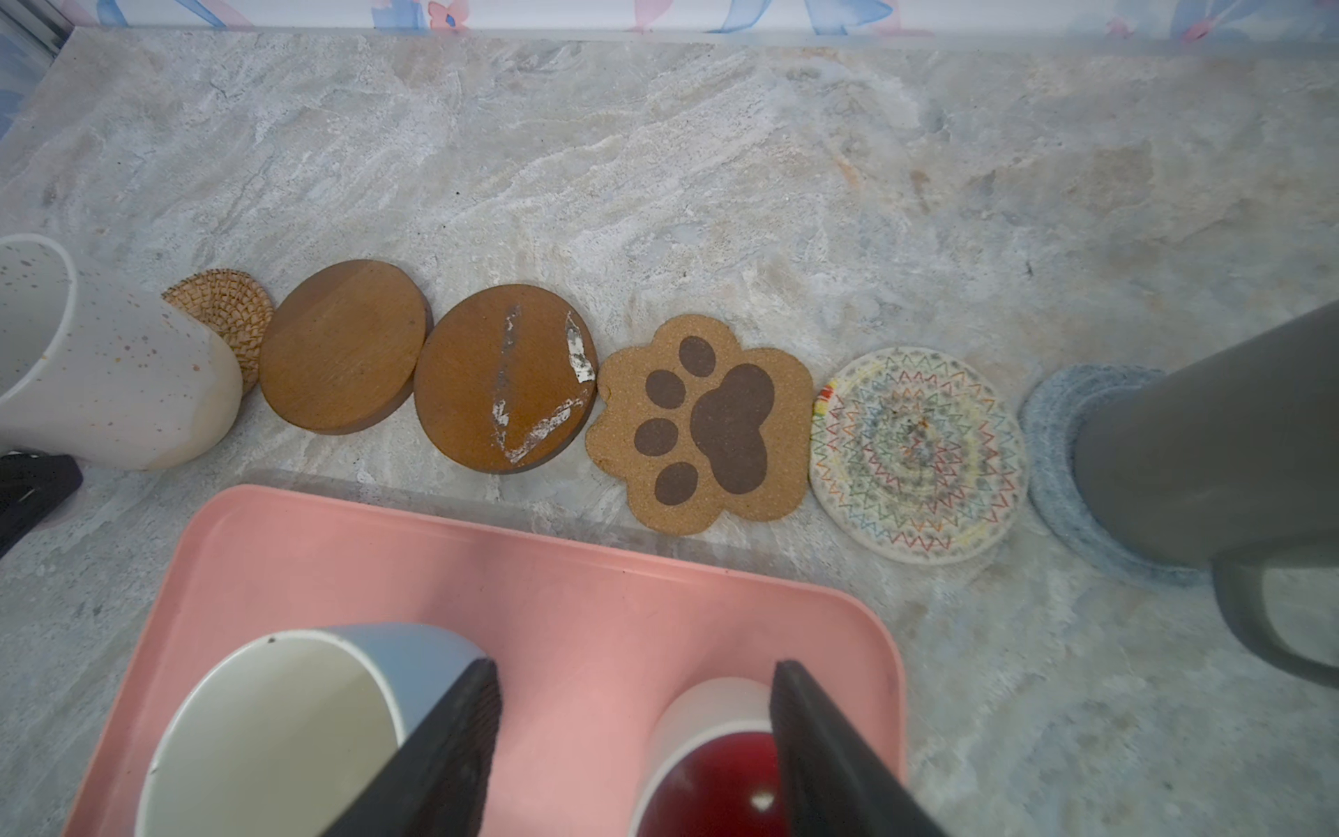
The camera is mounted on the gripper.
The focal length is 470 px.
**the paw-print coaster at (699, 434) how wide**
0.118 m wide.

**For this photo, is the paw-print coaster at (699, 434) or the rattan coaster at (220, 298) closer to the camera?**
It's the paw-print coaster.

